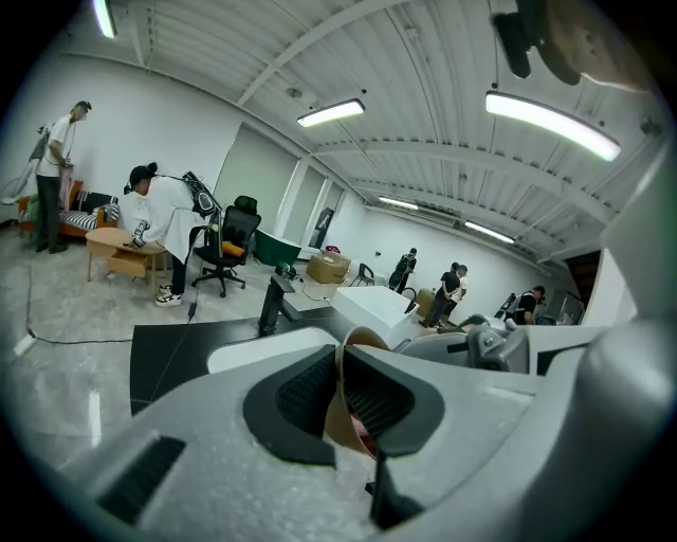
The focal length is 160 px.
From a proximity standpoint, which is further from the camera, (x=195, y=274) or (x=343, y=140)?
(x=343, y=140)

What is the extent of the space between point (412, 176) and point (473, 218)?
6.653 ft

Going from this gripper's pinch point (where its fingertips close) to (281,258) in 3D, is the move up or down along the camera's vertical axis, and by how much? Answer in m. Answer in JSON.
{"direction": "up", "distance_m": 0.214}

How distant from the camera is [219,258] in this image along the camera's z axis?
1.541 m

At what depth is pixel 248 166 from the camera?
2.667 metres

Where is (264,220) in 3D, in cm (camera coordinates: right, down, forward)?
(-172.3, -106.6, 346.9)

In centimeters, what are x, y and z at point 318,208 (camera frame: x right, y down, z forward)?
(-56.6, -167.6, 441.9)

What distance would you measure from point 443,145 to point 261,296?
130.66 inches

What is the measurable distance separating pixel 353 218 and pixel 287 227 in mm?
2483

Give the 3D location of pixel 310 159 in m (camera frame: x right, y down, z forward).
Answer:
(-0.709, -2.696, 3.554)

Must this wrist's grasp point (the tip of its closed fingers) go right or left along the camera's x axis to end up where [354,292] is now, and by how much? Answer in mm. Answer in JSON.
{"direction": "right", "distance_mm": 186}

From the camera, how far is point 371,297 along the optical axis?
190.2cm

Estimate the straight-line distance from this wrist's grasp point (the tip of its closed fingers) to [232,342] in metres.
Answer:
0.429

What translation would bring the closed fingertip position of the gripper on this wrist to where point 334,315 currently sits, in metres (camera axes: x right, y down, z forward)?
(-0.027, 0.194, 0.658)

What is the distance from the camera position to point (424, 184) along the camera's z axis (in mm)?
3144

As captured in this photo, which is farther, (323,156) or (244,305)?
(323,156)

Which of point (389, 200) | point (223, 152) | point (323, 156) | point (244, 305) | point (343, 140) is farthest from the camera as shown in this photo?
point (389, 200)

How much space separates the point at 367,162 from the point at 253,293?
3.567m

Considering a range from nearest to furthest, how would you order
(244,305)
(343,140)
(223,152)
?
(244,305) < (223,152) < (343,140)

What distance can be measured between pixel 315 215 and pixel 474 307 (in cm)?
519.3

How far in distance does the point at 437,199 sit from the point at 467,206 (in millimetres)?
708

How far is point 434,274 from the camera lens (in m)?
4.279

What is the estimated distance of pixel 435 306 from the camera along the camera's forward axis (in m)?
3.236

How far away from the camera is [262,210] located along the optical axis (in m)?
3.327

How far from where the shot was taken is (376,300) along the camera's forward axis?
6.184 feet

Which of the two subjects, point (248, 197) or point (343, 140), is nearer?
point (248, 197)

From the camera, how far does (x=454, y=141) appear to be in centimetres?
153.0
